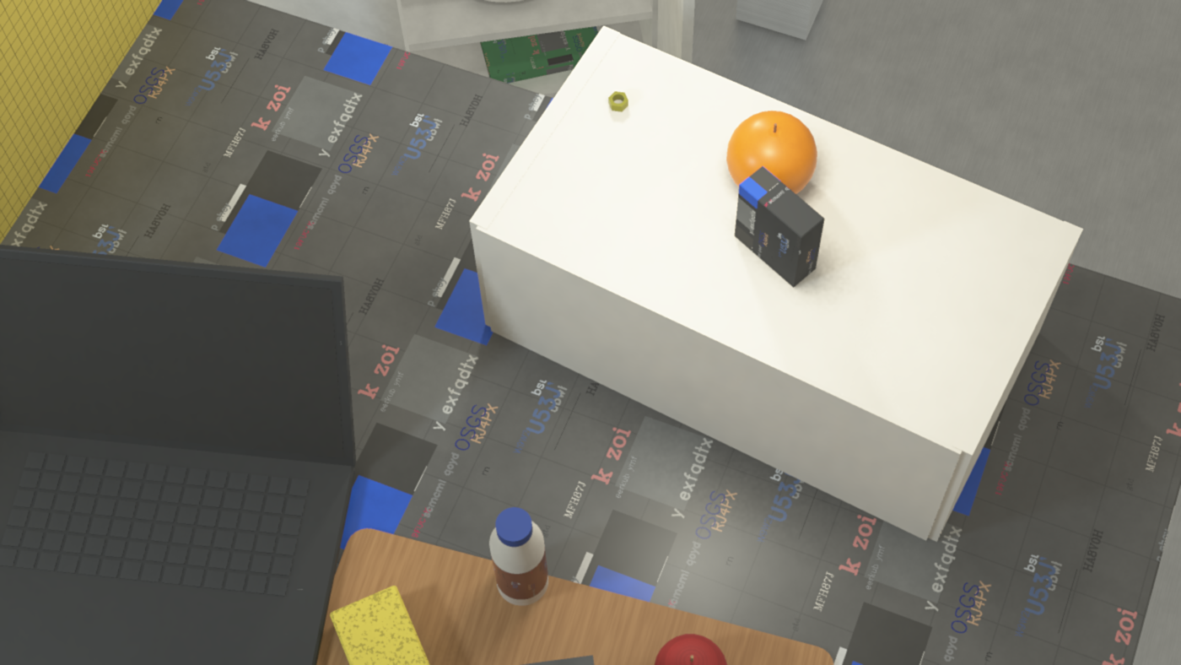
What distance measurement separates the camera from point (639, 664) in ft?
4.91

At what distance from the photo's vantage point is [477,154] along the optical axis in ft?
5.77

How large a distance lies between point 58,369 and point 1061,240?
0.89 m

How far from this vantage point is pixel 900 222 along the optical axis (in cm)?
149.2

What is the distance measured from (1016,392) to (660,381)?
0.34m

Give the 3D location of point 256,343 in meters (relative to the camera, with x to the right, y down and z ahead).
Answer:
(-0.291, 0.009, 1.504)

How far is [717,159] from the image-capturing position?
5.012ft

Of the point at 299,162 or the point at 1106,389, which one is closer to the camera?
the point at 1106,389

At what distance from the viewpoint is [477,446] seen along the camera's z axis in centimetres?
160.1

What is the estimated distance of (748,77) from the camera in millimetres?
2866

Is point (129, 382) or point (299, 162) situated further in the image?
point (299, 162)

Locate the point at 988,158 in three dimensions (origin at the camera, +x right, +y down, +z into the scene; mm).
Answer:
(638, -280, 2779)

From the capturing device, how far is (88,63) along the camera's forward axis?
5.789ft

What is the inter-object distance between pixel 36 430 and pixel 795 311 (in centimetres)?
70.7

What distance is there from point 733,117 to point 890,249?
0.622 feet

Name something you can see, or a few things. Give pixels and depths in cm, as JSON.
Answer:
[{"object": "bottle", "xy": [519, 557], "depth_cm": 143.5}, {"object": "box", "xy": [778, 226], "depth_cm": 141.2}]

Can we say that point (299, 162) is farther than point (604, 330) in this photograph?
Yes

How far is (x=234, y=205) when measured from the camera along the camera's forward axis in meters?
1.74
